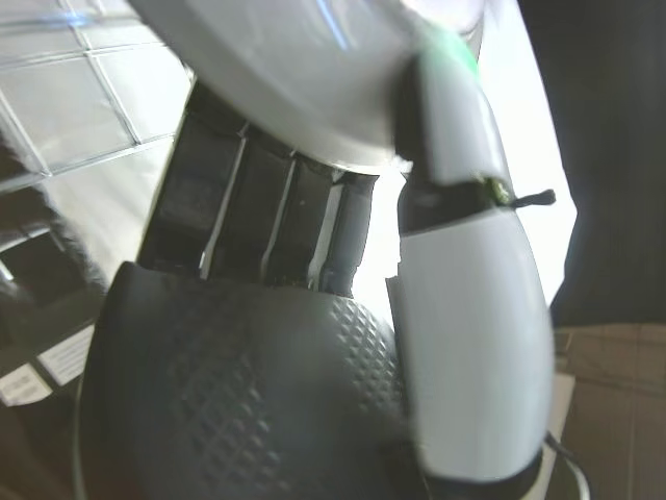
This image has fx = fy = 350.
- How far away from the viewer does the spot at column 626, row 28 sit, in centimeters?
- About 68.2 centimetres
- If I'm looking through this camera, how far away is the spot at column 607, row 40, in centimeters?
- About 69.8 centimetres
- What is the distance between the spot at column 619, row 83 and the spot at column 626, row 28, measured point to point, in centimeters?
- About 10.6 centimetres
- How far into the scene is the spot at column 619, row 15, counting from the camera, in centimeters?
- About 67.2 centimetres
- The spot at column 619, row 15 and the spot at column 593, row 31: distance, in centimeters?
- About 5.2 centimetres
